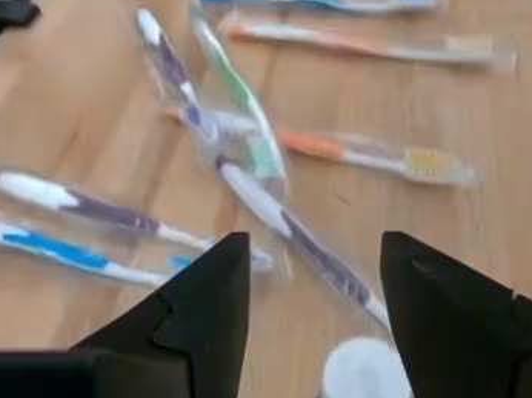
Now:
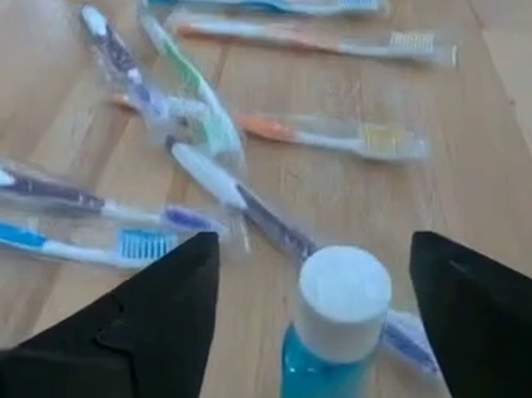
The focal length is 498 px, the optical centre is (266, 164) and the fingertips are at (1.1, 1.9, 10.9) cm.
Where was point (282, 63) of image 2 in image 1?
[332, 69]
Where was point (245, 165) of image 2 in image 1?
[290, 190]
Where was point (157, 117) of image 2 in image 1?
[207, 138]
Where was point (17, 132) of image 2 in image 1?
[80, 149]
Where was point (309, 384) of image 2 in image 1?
out of view
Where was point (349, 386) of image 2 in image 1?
out of view
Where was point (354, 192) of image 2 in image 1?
[398, 217]
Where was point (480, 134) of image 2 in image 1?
out of view
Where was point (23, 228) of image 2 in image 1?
[87, 250]
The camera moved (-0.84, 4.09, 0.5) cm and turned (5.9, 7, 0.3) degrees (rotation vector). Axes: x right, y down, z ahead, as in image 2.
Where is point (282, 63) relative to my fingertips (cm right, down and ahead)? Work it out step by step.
Match in image 1: (332, 69)
Lens distortion: small
With the camera's turn undone = (332, 69) rotated by (-5.9, -7, -0.3) degrees = (270, 122)
Disparity in y = 122 - 63 = 59 px
Pixels from centre = 122 - 164 = -42 px
Depth = (focal length · move down - pixels from centre · move ahead) / disparity = (498 · 4.09 - (-42) · 0.5) / 59 = (2036.82 - (-21)) / 59 = 2057.82 / 59 = 34.9 cm
Right of the camera = (x - centre x) · depth / focal length = (282 - 266) · 34.9 / 498 = 1.1 cm
Down from the camera = (y - centre y) · depth / focal length = (63 - 164) · 34.9 / 498 = -7.1 cm
Offset = (right, down, depth) - fingertips = (1.1, -7.1, 34.9) - (1.1, 1.9, 10.9) = (0.0, -9.0, 24.0) cm
Is that point where the fingertips would close? no
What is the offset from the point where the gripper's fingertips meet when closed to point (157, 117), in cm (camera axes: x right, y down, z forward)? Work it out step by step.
Match in image 1: (207, 138)
Lens distortion: small
With the camera's turn undone = (207, 138) rotated by (-5.9, -7, -0.3) degrees = (144, 190)
Disparity in y = 190 - 117 = 73 px
Pixels from centre = 190 - 164 = 26 px
Depth = (focal length · move down - pixels from centre · move ahead) / disparity = (498 · 4.09 - 26 · 0.5) / 73 = (2036.82 - 13) / 73 = 2023.82 / 73 = 27.7 cm
Right of the camera = (x - centre x) · depth / focal length = (157 - 266) · 27.7 / 498 = -6.1 cm
Down from the camera = (y - centre y) · depth / focal length = (117 - 164) · 27.7 / 498 = -2.6 cm
Offset = (right, down, depth) - fingertips = (-6.1, -2.6, 27.7) - (1.1, 1.9, 10.9) = (-7.2, -4.5, 16.8) cm
Is that point where the fingertips would close? no
